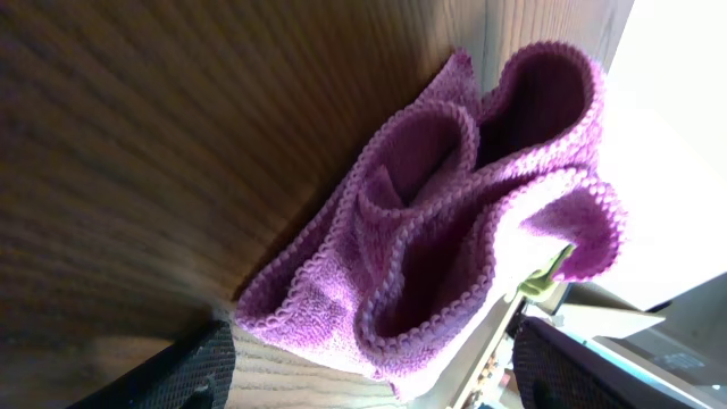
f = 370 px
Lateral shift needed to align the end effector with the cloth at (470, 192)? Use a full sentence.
I need to move sideways to line up with the cloth at (470, 192), and the move is 2.5 cm to the right.
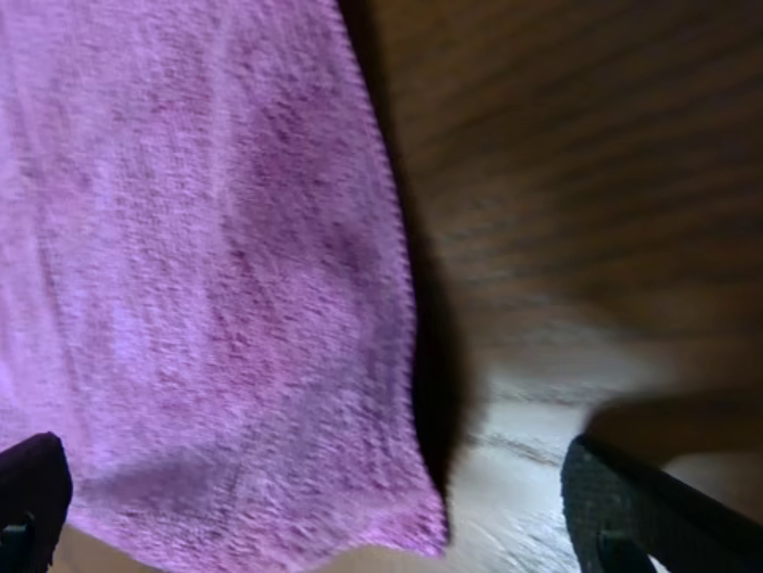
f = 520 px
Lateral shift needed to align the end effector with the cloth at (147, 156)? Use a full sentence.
I need to move sideways to line up with the cloth at (147, 156), and the move is 5.2 cm to the left.
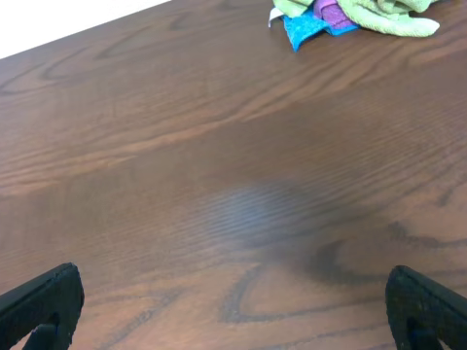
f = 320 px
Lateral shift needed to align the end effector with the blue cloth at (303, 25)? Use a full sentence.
I need to move sideways to line up with the blue cloth at (303, 25), and the move is 10.1 cm to the right.
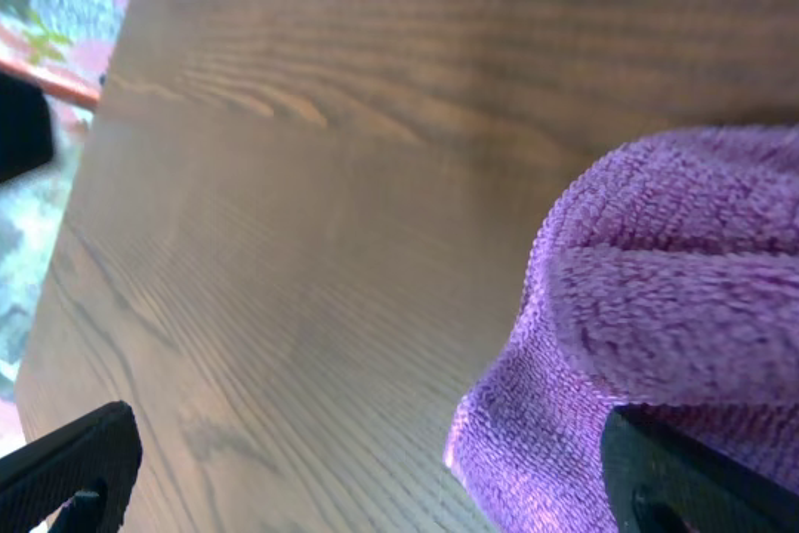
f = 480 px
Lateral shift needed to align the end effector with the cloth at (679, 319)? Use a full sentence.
I need to move sideways to line up with the cloth at (679, 319), and the move is 5.6 cm to the right.
